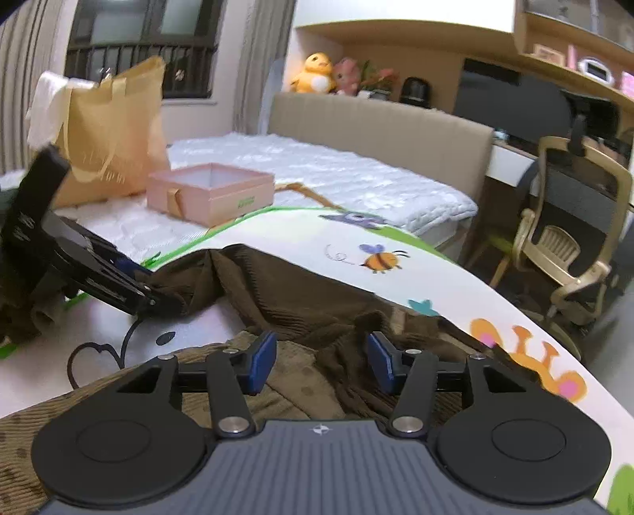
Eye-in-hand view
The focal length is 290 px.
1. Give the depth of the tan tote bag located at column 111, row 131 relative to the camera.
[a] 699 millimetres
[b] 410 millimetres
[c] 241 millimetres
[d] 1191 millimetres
b
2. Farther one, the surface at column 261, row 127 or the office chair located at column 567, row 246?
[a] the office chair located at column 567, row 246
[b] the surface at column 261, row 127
b
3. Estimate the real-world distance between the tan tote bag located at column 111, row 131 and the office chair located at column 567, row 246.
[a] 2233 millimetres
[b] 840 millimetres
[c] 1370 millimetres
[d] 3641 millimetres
c
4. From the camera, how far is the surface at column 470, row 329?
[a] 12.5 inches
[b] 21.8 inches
a
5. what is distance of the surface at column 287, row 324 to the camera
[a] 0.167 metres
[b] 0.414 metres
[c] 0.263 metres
c
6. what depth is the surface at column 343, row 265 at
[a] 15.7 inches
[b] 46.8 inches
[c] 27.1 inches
a
